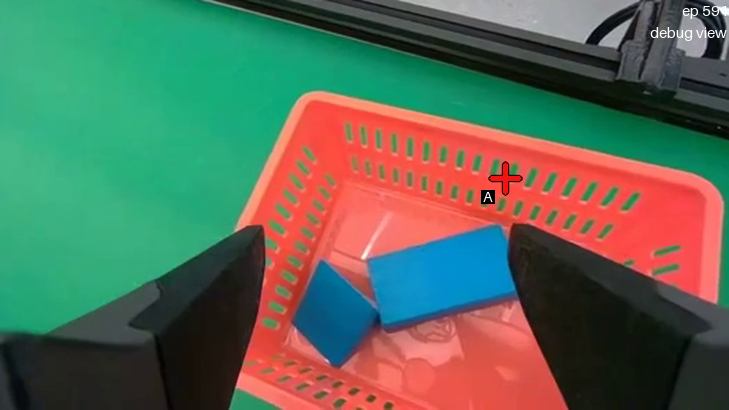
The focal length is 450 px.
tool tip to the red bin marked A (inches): 3
